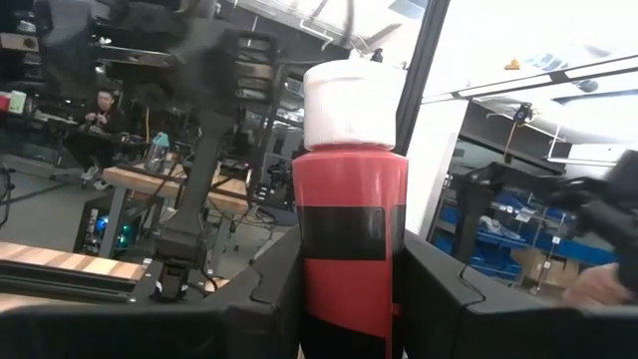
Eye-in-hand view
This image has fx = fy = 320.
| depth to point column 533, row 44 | 2.80 m |
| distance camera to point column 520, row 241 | 4.56 m |
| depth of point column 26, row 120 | 3.45 m |
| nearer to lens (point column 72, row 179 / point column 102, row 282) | Point column 102, row 282 |
